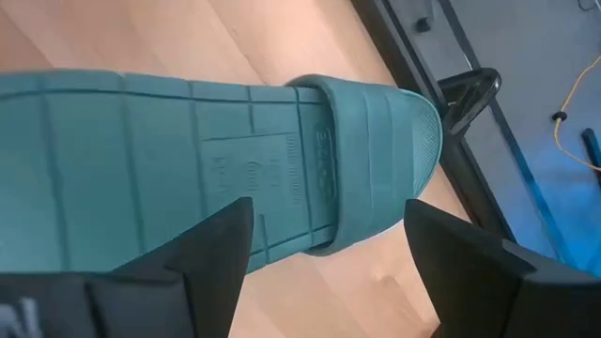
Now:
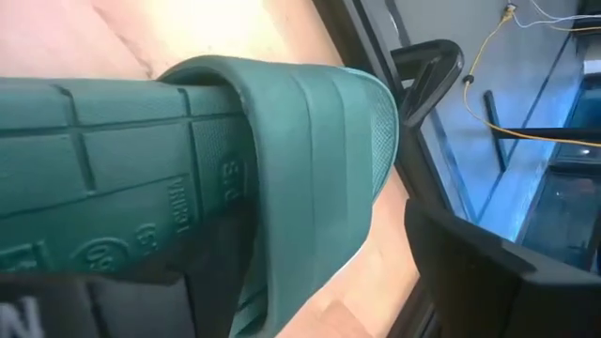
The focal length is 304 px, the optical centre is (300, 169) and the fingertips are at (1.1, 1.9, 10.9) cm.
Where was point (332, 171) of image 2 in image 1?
[382, 148]
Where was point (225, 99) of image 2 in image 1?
[317, 95]
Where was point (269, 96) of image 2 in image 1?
[343, 96]
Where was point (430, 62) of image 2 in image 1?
[472, 85]
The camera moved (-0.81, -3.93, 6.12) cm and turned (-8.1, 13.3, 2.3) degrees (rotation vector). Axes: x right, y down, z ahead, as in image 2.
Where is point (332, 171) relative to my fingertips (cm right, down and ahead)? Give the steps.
Same point in image 1: (382, 148)
Lens distortion: small
Without the rotation = (382, 148) rotated by (8.1, -13.3, -2.3) degrees = (309, 104)
Parallax in y = 104 - 171 = -67 px
Pixels from centre = 104 - 169 = -65 px
Depth = (focal length * move down - pixels from centre * move ahead) / parallax = (304 * (-3.93) - (-65) * 6.12) / (-67) = (-1194.72 - (-397.8)) / (-67) = -796.92 / (-67) = 11.9 cm
Right of the camera = (x - centre x) * depth / focal length = (332 - 300) * 11.9 / 304 = 1.3 cm
Down from the camera = (y - centre y) * depth / focal length = (171 - 169) * 11.9 / 304 = 0.1 cm
Offset = (right, down, depth) - fingertips = (1.3, 0.1, 11.9) - (1.1, 1.9, 10.9) = (0.2, -1.8, 1.0) cm
Would closing now pinch that exact spot? maybe
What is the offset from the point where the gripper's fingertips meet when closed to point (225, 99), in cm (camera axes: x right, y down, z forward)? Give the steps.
Same point in image 1: (317, 95)
Lens distortion: small
Without the rotation = (317, 95) rotated by (8.1, -13.3, -2.3) degrees = (241, 47)
Parallax in y = 47 - 99 = -52 px
Pixels from centre = 47 - 169 = -122 px
Depth = (focal length * move down - pixels from centre * move ahead) / parallax = (304 * (-3.93) - (-122) * 6.12) / (-52) = (-1194.72 - (-746.64)) / (-52) = -448.08 / (-52) = 8.6 cm
Right of the camera = (x - centre x) * depth / focal length = (225 - 300) * 8.6 / 304 = -2.1 cm
Down from the camera = (y - centre y) * depth / focal length = (99 - 169) * 8.6 / 304 = -2.0 cm
Offset = (right, down, depth) - fingertips = (-2.1, -2.0, 8.6) - (1.1, 1.9, 10.9) = (-3.2, -3.9, -2.3) cm
Would closing now pinch that exact spot? no
